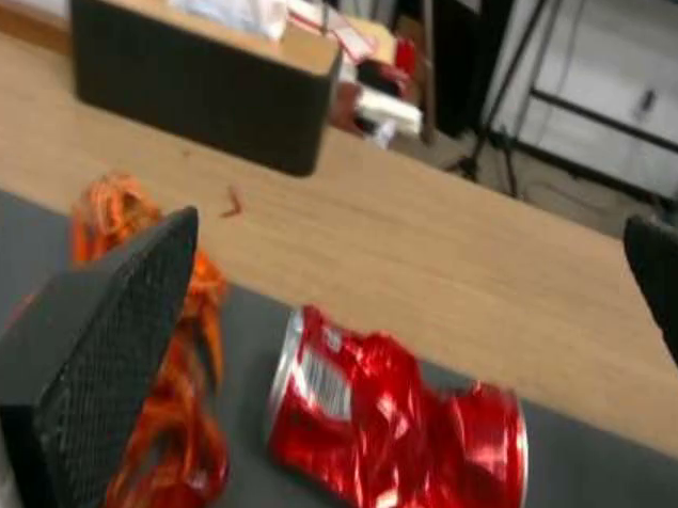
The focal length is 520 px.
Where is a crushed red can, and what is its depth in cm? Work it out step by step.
Pixel: (395, 435)
Opposite edges: (274, 381), (524, 496)
Apparent span = sqrt((524 - 274)^2 + (496 - 381)^2) = 275 px
Real span ≈ 12.6 cm
Distance = focal length * real span / apparent span = 520 * 12.6 / 275 = 23.8 cm
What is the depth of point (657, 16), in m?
2.255
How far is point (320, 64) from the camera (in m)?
0.438
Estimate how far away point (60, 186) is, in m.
0.373
